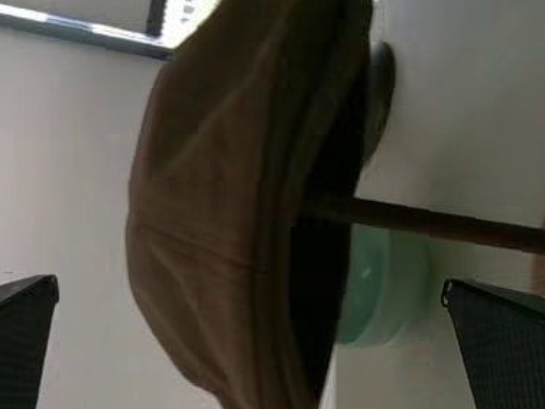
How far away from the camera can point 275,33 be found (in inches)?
7.09

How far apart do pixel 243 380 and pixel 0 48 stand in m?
0.831

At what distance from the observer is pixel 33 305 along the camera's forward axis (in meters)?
0.087

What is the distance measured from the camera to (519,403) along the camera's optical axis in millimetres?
85

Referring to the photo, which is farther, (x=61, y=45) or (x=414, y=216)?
(x=61, y=45)

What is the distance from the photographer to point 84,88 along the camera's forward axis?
0.855 m

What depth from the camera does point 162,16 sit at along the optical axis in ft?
3.008

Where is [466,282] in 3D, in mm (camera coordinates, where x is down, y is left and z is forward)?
(14, -35, 107)

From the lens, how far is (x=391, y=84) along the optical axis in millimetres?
601

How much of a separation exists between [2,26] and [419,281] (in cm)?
74.4

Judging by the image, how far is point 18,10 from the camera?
2.839 ft

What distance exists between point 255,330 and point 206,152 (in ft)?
0.192

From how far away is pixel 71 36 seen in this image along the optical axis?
34.59 inches

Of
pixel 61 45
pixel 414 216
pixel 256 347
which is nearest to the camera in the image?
pixel 256 347

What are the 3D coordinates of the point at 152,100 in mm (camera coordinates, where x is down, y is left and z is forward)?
(-39, 45, 211)

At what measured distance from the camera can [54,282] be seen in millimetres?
100

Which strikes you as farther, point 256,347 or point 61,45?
point 61,45

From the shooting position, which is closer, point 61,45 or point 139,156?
point 139,156

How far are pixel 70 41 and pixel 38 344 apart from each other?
0.884 m

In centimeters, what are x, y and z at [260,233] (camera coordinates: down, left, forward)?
(0.9, 0.4, 17.0)

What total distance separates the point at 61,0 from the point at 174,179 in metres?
0.818

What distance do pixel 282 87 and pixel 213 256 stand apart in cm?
5.6

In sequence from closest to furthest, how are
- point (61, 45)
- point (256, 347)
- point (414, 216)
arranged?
point (256, 347) < point (414, 216) < point (61, 45)
